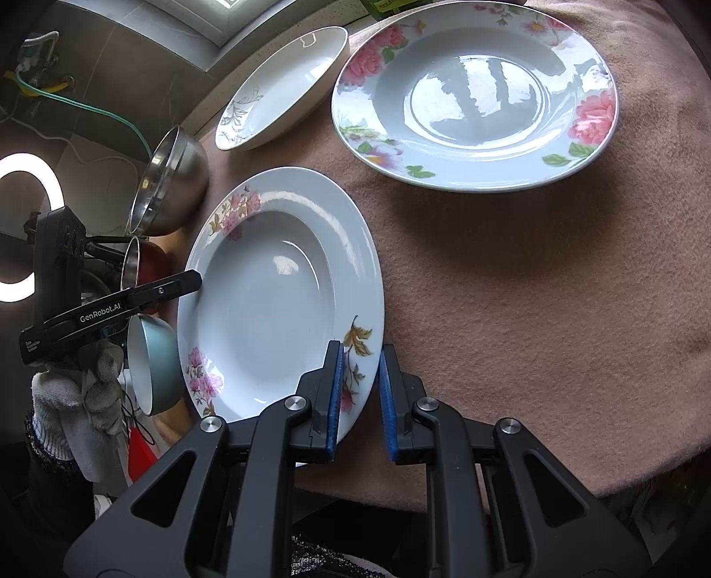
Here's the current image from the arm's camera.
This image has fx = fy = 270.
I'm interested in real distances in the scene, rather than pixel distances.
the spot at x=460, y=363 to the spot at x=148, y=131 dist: 739 mm.
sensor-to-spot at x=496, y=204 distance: 124 mm.
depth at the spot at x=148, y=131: 432 mm.
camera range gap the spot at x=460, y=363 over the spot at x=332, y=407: 41 mm.
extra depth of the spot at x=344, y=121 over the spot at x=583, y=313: 50 mm.
